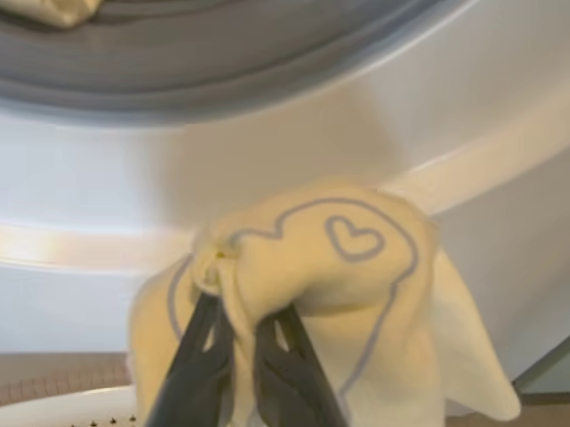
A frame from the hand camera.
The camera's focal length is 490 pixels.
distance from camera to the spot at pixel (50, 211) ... 22.5 cm
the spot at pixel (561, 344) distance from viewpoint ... 39.2 cm
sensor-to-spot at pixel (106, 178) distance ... 21.8 cm
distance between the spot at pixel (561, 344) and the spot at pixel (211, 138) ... 33.2 cm
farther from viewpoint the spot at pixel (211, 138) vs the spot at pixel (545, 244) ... the spot at pixel (545, 244)
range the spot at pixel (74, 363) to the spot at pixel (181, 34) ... 23.7 cm
